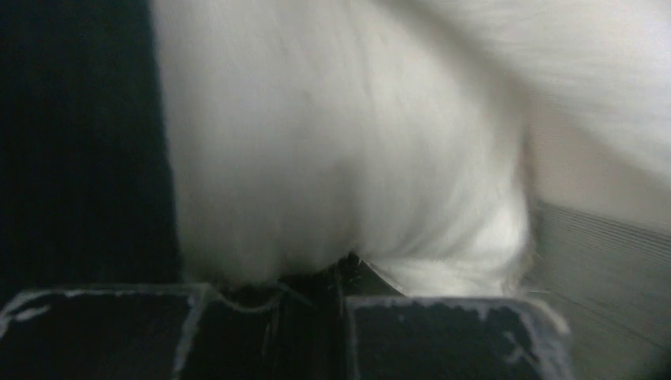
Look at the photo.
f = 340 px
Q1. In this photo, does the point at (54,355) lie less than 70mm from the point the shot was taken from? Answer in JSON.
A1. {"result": true}

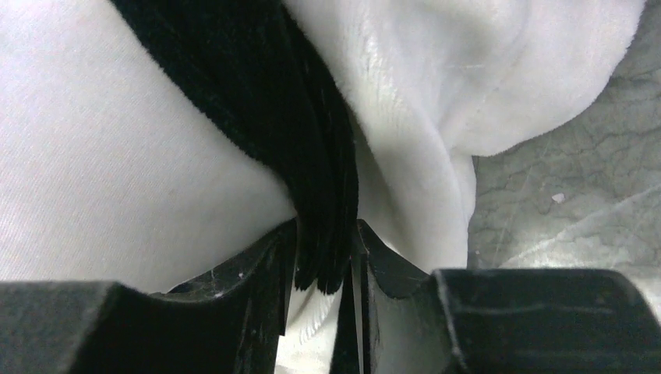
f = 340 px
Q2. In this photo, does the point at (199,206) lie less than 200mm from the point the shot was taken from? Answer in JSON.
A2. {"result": true}

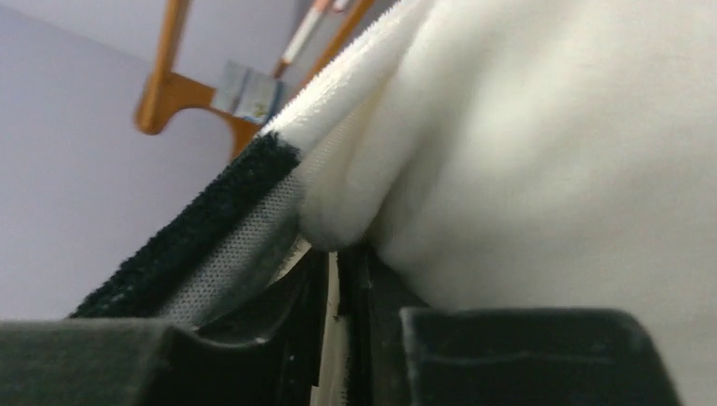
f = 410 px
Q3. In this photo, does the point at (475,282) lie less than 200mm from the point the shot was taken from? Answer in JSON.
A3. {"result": true}

